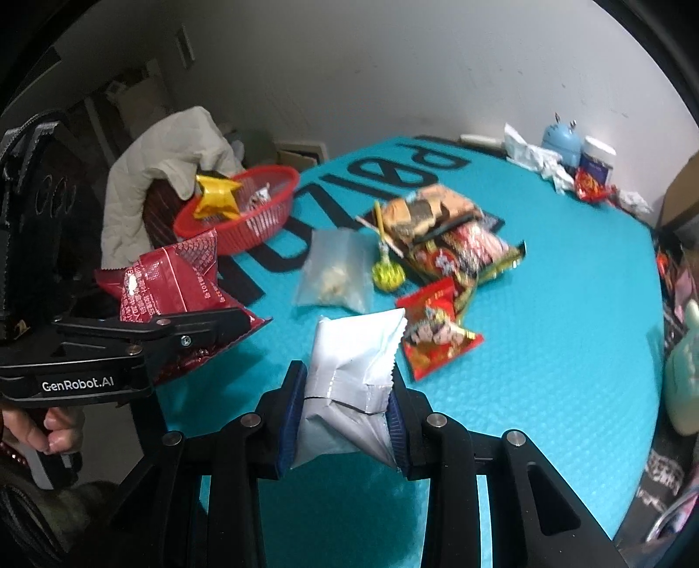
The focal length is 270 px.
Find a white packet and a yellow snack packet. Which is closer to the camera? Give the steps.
White packet: pixel (353, 358), depth ≈ 9.7 cm
Yellow snack packet: pixel (217, 192), depth ≈ 33.0 cm
Comparison: 9.7 < 33.0
Closer to the camera: white packet
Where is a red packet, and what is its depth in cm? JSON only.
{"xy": [433, 340], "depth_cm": 17.3}
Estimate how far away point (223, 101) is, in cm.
121.1
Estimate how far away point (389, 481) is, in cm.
13.2
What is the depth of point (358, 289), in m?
0.222
